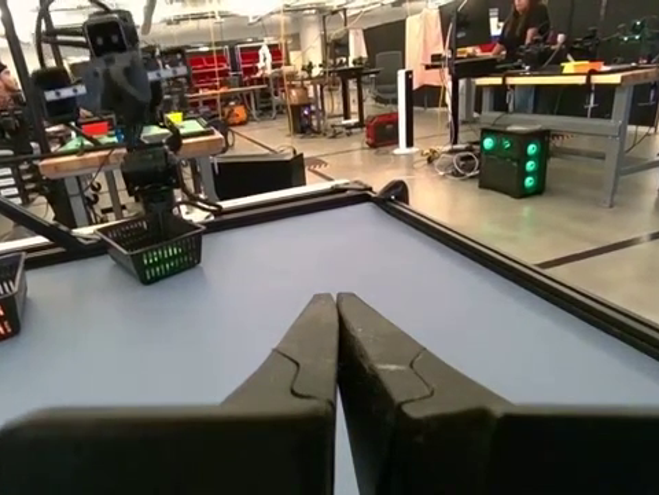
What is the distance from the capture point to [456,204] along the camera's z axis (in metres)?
3.268

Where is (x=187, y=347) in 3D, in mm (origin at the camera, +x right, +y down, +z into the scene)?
(-140, 98, 430)

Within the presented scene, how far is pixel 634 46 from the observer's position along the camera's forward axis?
295.9 cm

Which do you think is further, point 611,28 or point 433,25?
point 433,25

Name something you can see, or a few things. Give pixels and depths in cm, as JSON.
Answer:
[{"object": "workbench", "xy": [566, 81], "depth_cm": 294.0}]

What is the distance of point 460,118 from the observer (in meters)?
4.069

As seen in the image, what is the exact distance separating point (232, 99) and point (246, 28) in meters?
0.704

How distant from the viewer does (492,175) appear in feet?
11.573

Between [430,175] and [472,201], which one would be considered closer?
[472,201]

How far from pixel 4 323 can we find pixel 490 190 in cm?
350.7

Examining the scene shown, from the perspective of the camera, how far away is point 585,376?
0.355 meters

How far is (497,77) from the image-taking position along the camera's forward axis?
3535 millimetres

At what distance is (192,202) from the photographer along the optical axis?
0.748 m

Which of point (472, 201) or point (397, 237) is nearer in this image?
point (397, 237)

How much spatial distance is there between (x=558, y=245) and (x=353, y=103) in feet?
10.080

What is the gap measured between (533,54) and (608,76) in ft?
2.961

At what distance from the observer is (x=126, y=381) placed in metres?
0.385

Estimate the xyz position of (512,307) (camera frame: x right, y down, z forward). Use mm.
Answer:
(178, 58, 454)
